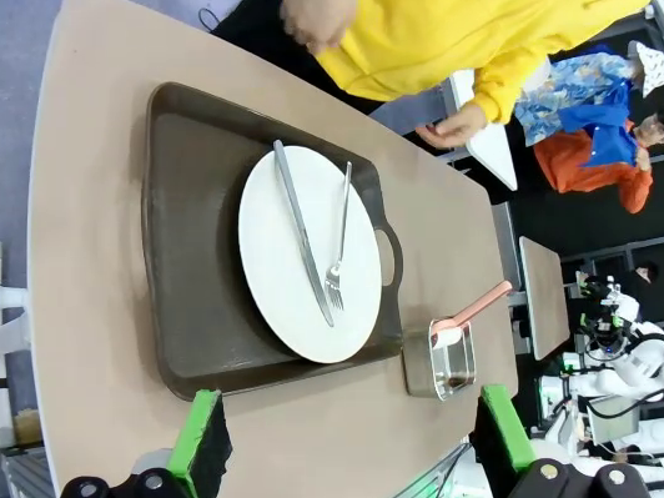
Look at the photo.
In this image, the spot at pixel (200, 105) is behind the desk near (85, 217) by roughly 4 inches.
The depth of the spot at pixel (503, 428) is 5 inches.
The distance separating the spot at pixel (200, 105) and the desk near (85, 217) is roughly 6 inches.
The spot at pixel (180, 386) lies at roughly 14 inches from the camera.
